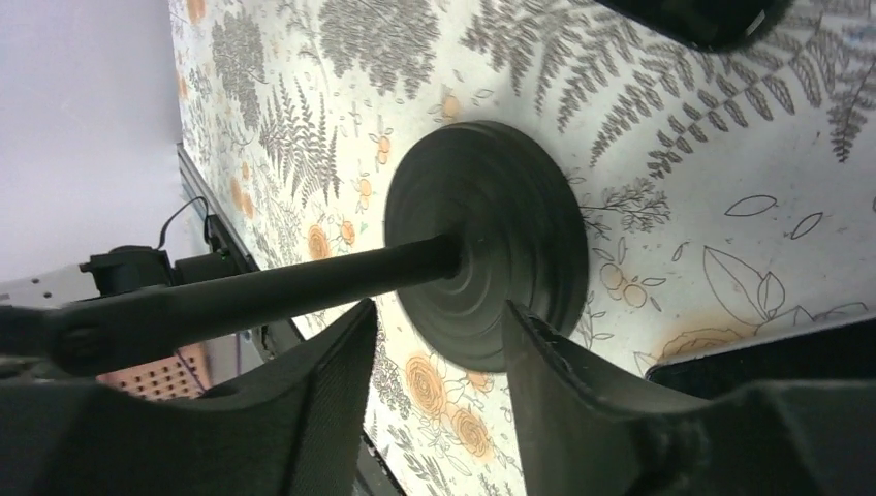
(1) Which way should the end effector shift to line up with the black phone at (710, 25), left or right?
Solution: right
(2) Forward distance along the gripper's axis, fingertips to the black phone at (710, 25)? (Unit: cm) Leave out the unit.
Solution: 4
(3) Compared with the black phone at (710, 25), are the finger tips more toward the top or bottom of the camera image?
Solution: bottom
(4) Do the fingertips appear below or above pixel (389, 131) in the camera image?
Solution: below
